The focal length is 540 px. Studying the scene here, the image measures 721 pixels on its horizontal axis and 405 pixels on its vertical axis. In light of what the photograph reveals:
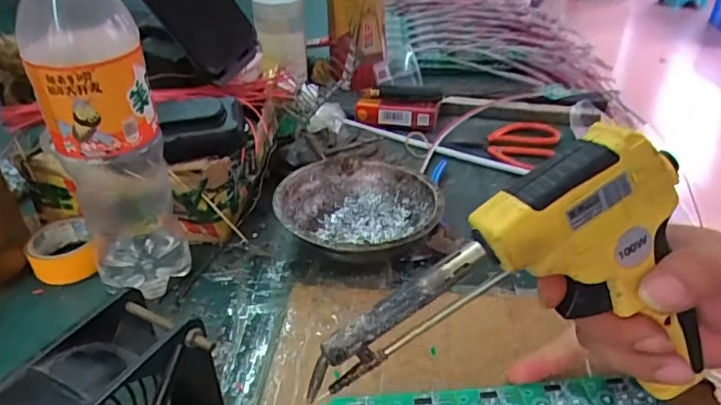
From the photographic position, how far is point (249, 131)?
44.7 centimetres

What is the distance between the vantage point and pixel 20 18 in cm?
28.4

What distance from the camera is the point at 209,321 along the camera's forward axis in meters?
0.373

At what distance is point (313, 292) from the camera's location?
0.390 m

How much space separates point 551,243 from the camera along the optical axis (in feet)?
0.776

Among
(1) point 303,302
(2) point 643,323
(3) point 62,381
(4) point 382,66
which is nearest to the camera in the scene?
(3) point 62,381

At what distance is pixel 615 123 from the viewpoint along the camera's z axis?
833 millimetres

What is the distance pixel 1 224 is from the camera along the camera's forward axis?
403 millimetres

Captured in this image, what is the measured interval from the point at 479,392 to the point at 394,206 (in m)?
0.191

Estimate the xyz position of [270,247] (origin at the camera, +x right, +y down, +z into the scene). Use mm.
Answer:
(-72, 36, 435)

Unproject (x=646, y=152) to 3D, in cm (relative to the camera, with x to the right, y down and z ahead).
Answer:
(12.3, -2.1, 23.4)

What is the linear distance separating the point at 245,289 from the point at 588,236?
246 millimetres

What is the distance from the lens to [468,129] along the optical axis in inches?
24.34

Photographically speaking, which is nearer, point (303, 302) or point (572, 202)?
point (572, 202)

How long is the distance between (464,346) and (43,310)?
29.0 cm

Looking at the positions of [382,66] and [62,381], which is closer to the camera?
[62,381]

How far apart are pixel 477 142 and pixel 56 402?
1.554ft

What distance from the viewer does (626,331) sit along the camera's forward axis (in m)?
0.264

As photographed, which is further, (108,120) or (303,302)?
(303,302)

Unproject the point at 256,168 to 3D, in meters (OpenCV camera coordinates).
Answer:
(-0.087, -0.029, 0.458)

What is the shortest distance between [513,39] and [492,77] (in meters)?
0.117

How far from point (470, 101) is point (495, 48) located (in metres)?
0.208

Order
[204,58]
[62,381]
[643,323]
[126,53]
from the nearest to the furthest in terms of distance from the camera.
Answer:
1. [62,381]
2. [643,323]
3. [126,53]
4. [204,58]
